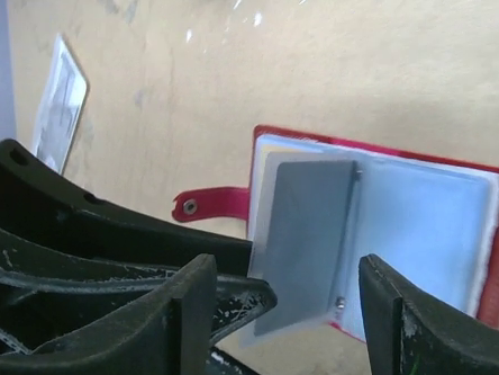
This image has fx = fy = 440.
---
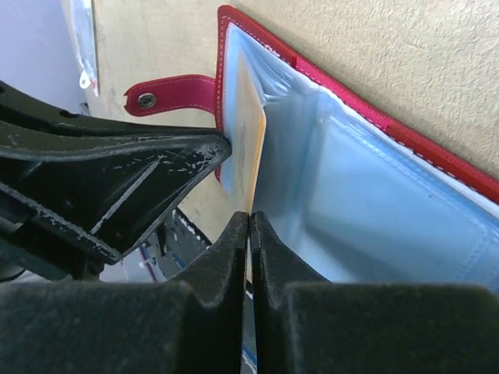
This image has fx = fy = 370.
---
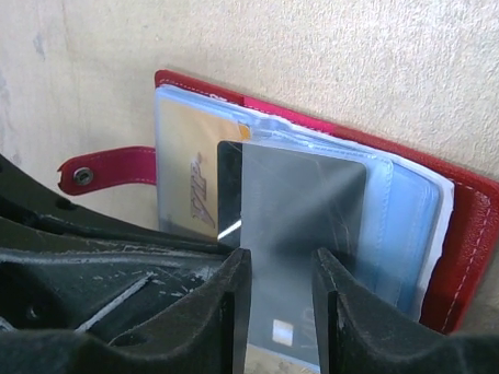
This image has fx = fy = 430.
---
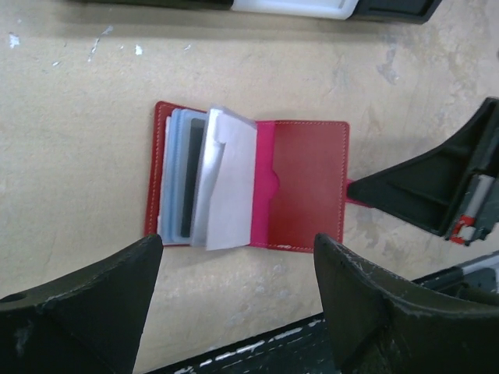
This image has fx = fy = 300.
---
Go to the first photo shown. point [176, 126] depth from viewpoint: 347 millimeters.
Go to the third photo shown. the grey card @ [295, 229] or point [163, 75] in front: The grey card @ [295, 229].
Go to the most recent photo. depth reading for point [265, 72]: 265 millimeters.
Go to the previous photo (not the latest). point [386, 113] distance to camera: 128 millimeters.
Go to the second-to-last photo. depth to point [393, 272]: 128 millimeters.
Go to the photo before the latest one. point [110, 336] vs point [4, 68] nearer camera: Point [110, 336].
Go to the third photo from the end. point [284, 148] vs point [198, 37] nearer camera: Point [284, 148].
